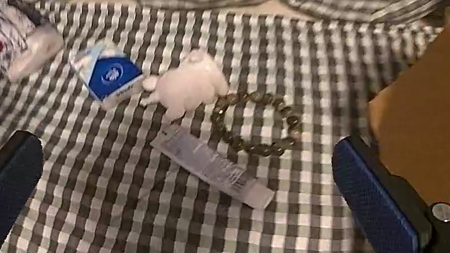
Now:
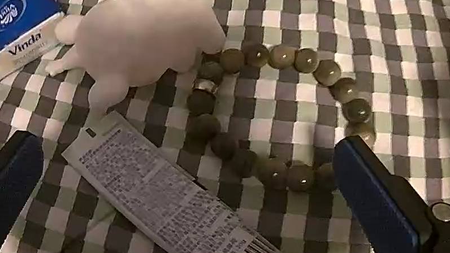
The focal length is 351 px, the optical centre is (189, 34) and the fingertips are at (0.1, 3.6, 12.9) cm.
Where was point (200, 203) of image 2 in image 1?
[219, 160]
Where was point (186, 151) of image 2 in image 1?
[211, 140]
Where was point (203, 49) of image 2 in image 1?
[218, 94]
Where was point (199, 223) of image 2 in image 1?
[219, 167]
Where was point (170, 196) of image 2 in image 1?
[205, 158]
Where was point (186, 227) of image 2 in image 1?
[213, 169]
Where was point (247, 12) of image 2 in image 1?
[240, 75]
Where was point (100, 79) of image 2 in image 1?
[169, 108]
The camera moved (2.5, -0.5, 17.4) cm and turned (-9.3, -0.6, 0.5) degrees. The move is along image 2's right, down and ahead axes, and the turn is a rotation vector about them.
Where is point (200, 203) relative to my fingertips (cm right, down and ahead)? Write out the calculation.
Match in image 1: (219, 160)
Lens distortion: large, but it has little effect on this depth
Corrected for the turn = (219, 160) rotated by (9.3, 0.6, -0.5) degrees = (222, 99)
Parallax in y = 99 - 203 = -104 px
Pixels from centre = 99 - 34 = 65 px
Depth = (focal length * move down - pixels from centre * move ahead) / parallax = (351 * (-0.5) - 65 * 17.4) / (-104) = (-175.5 - 1131) / (-104) = -1306.5 / (-104) = 12.6 cm
Right of the camera ~ 0.4 cm
Down from the camera ~ 6.6 cm
From the fingertips = (right, down, depth) - fingertips = (0.4, 6.6, 12.6) - (0.1, 3.6, 12.9) = (0.3, 3.0, -0.3) cm
Between the fingers? no
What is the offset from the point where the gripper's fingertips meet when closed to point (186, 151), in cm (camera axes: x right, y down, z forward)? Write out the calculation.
Match in image 1: (211, 140)
Lens distortion: small
Corrected for the turn = (211, 140) rotated by (9.3, 0.6, -0.5) degrees = (215, 80)
Parallax in y = 80 - 151 = -71 px
Pixels from centre = 80 - 34 = 46 px
Depth = (focal length * move down - pixels from centre * move ahead) / parallax = (351 * (-0.5) - 46 * 17.4) / (-71) = (-175.5 - 800.4) / (-71) = -975.9 / (-71) = 13.7 cm
Right of the camera ~ -0.1 cm
Down from the camera ~ 4.8 cm
From the fingertips = (right, down, depth) - fingertips = (-0.1, 4.8, 13.7) - (0.1, 3.6, 12.9) = (-0.2, 1.2, 0.8) cm
Between the fingers? maybe
